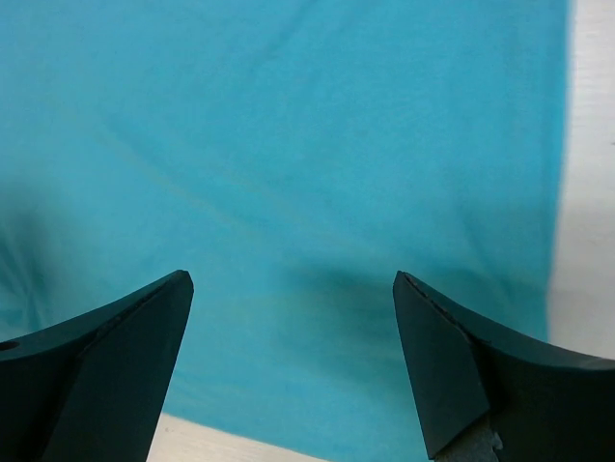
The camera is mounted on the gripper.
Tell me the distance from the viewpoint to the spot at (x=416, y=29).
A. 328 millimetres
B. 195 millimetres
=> B
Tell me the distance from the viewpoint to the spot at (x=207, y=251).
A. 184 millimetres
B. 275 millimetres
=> B
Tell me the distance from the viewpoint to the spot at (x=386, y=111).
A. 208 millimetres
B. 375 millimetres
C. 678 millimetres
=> A
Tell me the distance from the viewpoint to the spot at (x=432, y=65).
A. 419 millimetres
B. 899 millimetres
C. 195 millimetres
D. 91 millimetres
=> C
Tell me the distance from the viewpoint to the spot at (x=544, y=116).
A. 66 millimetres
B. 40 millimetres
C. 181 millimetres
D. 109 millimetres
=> C
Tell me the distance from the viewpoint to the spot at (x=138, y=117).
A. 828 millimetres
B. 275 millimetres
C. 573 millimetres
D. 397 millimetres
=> B
